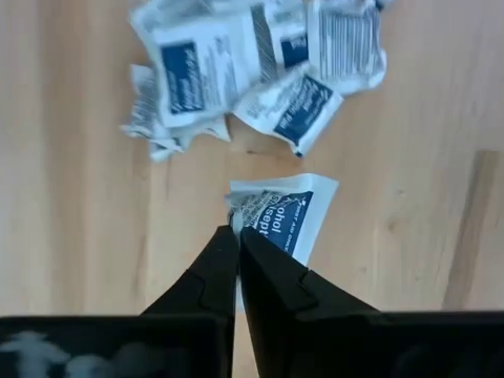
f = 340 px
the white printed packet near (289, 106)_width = 4.1 cm
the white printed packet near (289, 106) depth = 18.3 cm
